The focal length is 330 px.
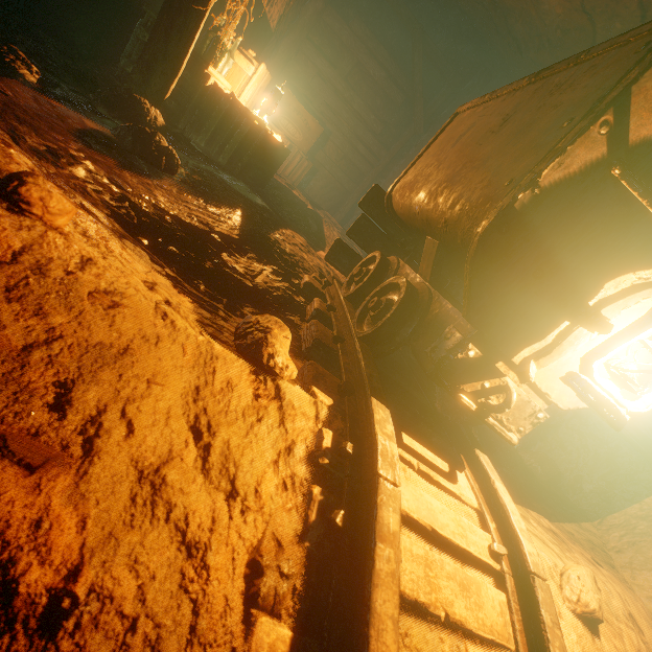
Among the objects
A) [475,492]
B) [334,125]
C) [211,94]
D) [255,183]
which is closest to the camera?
[475,492]

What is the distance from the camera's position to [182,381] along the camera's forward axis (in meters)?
0.76

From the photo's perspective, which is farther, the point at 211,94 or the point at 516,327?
the point at 211,94

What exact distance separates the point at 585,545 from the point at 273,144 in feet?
14.5

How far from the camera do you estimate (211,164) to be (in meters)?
3.13

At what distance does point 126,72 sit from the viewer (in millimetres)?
2885

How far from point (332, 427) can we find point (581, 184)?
3.33ft

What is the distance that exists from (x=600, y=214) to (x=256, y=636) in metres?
1.36

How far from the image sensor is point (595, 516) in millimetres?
2696

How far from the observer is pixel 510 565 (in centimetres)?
115

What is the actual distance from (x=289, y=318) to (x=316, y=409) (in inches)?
32.6

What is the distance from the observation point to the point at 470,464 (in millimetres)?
1508

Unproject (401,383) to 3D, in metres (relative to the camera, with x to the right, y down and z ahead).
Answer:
(0.45, 0.35, 1.99)

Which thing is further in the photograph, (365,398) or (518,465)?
(518,465)

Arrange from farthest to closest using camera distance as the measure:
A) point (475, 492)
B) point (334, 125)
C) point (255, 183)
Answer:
point (334, 125) > point (255, 183) > point (475, 492)

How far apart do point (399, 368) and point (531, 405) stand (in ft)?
2.89

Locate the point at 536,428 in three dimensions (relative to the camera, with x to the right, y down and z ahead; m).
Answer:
(2.52, 1.24, 3.99)

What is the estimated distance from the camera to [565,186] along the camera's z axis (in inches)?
38.0

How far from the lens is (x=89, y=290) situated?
0.71 meters

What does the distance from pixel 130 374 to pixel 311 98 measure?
350 inches

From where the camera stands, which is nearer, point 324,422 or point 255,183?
point 324,422

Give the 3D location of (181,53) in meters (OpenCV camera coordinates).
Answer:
(-1.01, -1.91, 2.36)

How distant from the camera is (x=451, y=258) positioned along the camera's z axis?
172 cm
